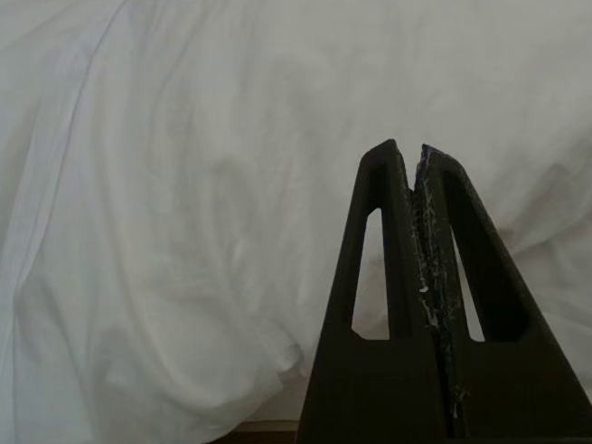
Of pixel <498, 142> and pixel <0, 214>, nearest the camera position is pixel <498, 142>.
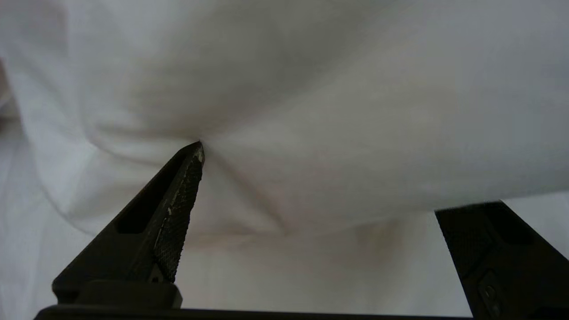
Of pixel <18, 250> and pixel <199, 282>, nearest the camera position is pixel <199, 282>.
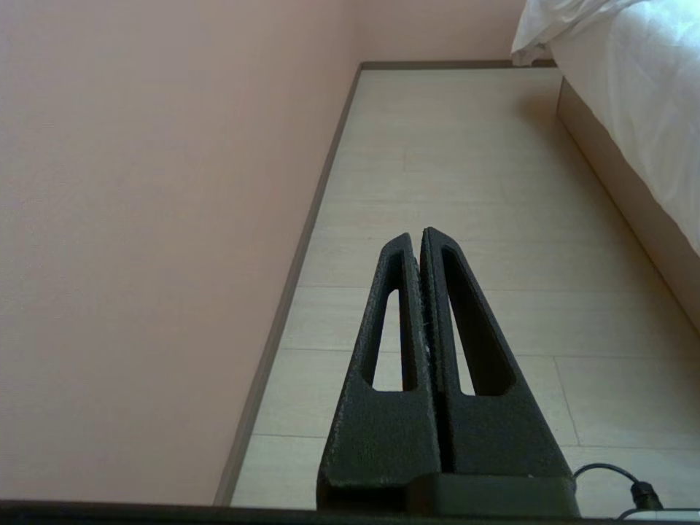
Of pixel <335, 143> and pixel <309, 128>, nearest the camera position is pixel <309, 128>.
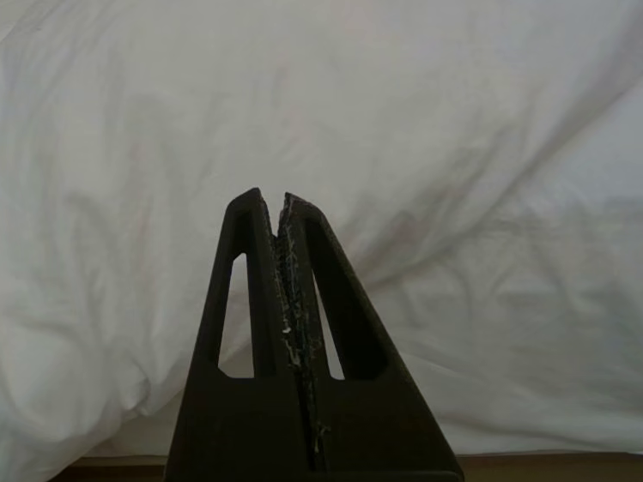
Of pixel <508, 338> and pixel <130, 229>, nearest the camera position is pixel <130, 229>.
